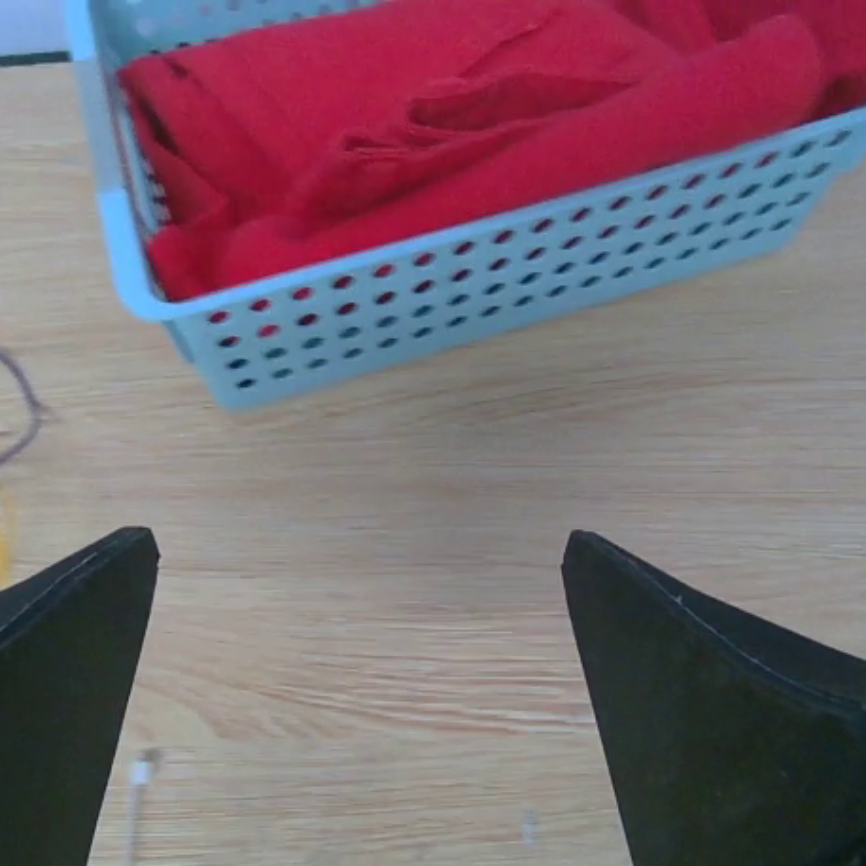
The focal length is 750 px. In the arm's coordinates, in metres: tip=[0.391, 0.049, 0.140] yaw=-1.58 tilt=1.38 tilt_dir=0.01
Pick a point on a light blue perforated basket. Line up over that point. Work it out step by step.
Light blue perforated basket: pixel (286, 335)
Where the gripper would land: (405, 684)
Gap right in the picture ~ -0.037 m
Gap up in the picture ~ 0.116 m
Picture right, in the arm's axes = (cos(yaw), sin(yaw)) = (cos(-1.58), sin(-1.58)) = (-0.009, -1.000)
Picture up, in the arm's axes = (-sin(yaw), cos(yaw)) = (1.000, -0.009)
Move = gap right * picture right + gap up * picture up = -0.037 * (-0.009, -1.000) + 0.116 * (1.000, -0.009) = (0.116, 0.036) m
New position = tip + move = (0.391, 0.049) + (0.116, 0.036) = (0.507, 0.085) m
Length of the move = sqrt(0.116**2 + 0.036**2) = 0.121 m
Lined up already (within 0.02 m)? 0.121 >= 0.02, so no
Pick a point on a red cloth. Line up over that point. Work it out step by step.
Red cloth: pixel (575, 93)
Where the gripper would land: (405, 684)
Gap right in the picture ~ 0.070 m
Gap up in the picture ~ 0.176 m
Picture right, in the arm's axes = (cos(yaw), sin(yaw)) = (cos(-1.58), sin(-1.58)) = (-0.009, -1.000)
Picture up, in the arm's axes = (-sin(yaw), cos(yaw)) = (1.000, -0.009)
Move = gap right * picture right + gap up * picture up = 0.070 * (-0.009, -1.000) + 0.176 * (1.000, -0.009) = (0.175, -0.072) m
New position = tip + move = (0.391, 0.049) + (0.175, -0.072) = (0.566, -0.023) m
Length of the move = sqrt(0.175**2 + (-0.072)**2) = 0.189 m
Lined up already (within 0.02 m)? 0.189 >= 0.02, so no
